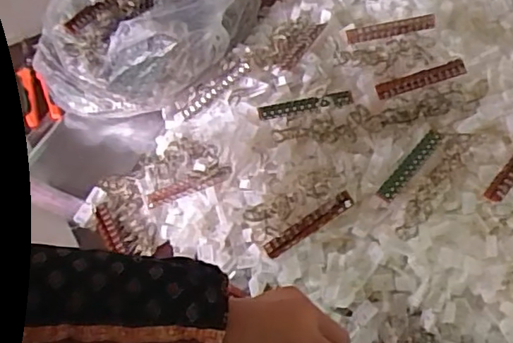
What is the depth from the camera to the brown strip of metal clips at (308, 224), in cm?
70.3
